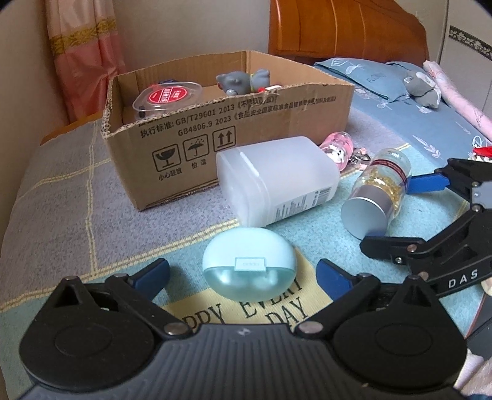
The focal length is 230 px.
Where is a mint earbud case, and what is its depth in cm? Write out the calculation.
Location: (249, 268)
Endpoints: (202, 263), (296, 266)
Span in pixels = sqrt((296 - 202)^2 + (266 - 263)^2) = 94 px
Actual span ≈ 5.8 cm
Depth = focal length * actual span / span in pixels = 230 * 5.8 / 94 = 14.2 cm
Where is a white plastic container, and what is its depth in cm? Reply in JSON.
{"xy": [277, 182], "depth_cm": 15.3}
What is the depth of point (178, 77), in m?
0.332
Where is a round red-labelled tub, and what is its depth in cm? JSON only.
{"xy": [168, 95], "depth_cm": 21.4}
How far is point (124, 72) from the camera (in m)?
0.640
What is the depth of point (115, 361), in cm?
4.0
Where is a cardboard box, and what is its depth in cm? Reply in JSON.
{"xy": [231, 138], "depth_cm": 18.0}
